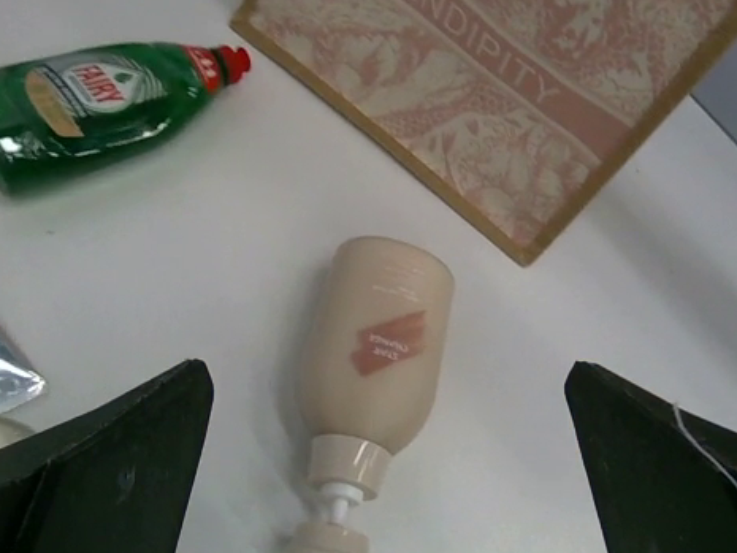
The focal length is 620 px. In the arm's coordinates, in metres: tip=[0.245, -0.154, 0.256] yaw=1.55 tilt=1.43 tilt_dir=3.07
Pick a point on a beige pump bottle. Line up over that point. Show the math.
Beige pump bottle: at (374, 376)
Spot straight below the gripper: (259, 550)
Offset right in the image ≈ 0.047 m
Offset up in the image ≈ 0.088 m
Image right, in the arm's axes = (cos(yaw), sin(yaw)) = (cos(1.55), sin(1.55)) = (0.021, 1.000)
Image up, in the arm's axes = (-sin(yaw), cos(yaw)) = (-1.000, 0.021)
Move = offset right · image right + offset up · image up = 0.047 · (0.021, 1.000) + 0.088 · (-1.000, 0.021) = (-0.087, 0.049) m
Goal = tip + move = (0.245, -0.154) + (-0.087, 0.049) = (0.158, -0.105) m
Length of the move = √((-0.087)² + 0.049²) = 0.100 m
Lined up already (within 0.02 m)? 0.100 ≥ 0.02, so no
